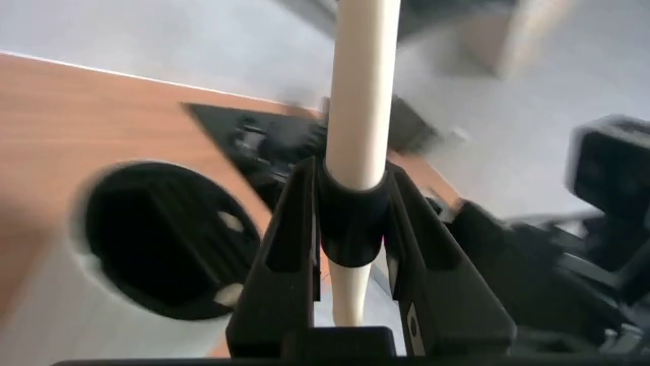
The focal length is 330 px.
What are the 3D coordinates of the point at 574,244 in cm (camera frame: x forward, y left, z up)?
(17.3, -13.3, -3.1)

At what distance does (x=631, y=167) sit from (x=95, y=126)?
0.603 metres

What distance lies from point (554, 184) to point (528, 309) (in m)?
1.195

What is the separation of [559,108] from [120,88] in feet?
4.328

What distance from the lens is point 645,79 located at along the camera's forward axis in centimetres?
101.4

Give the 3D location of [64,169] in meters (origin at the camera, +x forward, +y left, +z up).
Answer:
(0.431, 0.345, 0.023)

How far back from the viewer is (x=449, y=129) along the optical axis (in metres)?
1.323

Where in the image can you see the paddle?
[362, 92]

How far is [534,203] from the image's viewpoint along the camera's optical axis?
114.7cm

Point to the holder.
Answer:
(56, 304)

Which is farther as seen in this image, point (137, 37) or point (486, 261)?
point (137, 37)

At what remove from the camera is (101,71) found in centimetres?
52.7

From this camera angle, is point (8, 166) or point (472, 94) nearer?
point (8, 166)

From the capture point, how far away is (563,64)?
1133mm

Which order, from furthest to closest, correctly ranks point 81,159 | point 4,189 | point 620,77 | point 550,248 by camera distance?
1. point 620,77
2. point 81,159
3. point 4,189
4. point 550,248

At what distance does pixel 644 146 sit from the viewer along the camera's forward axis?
0.159 m

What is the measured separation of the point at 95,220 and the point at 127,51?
448mm

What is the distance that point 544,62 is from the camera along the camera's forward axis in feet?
3.806

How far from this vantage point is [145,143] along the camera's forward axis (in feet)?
1.621
